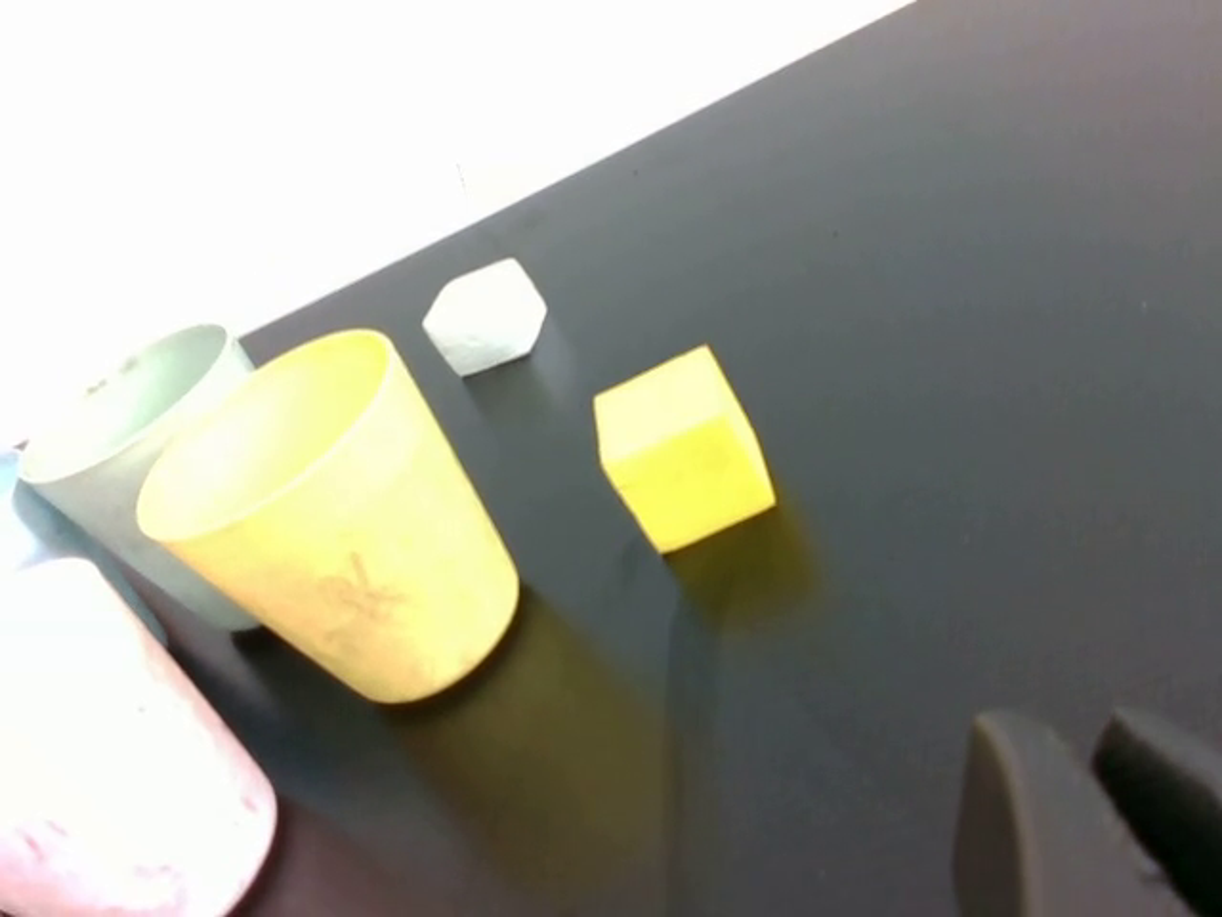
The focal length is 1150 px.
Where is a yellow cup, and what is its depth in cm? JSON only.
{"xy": [319, 497], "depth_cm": 28.6}
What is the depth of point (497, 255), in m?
0.55
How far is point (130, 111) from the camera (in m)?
0.59
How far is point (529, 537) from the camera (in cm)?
36.0
